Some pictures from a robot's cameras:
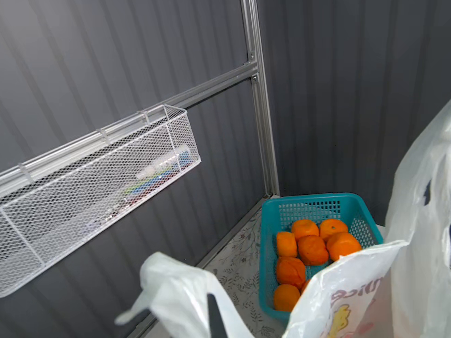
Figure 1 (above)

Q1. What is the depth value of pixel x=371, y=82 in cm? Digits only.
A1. 59.6

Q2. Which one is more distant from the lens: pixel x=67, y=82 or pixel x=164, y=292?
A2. pixel x=67, y=82

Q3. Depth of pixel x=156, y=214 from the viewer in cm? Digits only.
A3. 58.4

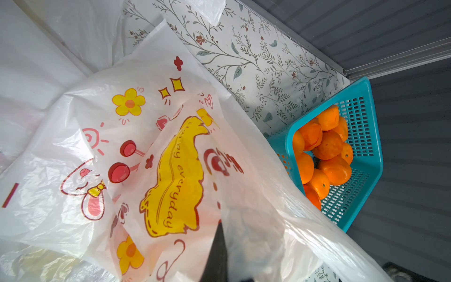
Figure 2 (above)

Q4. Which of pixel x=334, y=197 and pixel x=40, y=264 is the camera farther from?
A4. pixel x=334, y=197

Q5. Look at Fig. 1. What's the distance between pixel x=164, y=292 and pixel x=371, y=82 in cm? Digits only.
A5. 67.3

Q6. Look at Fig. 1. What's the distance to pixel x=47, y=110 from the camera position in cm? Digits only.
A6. 37.3

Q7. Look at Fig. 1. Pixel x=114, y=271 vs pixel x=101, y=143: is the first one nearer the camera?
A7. No

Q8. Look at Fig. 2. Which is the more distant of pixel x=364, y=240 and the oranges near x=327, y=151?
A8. pixel x=364, y=240

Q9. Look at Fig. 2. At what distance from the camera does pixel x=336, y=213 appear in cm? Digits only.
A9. 37.4

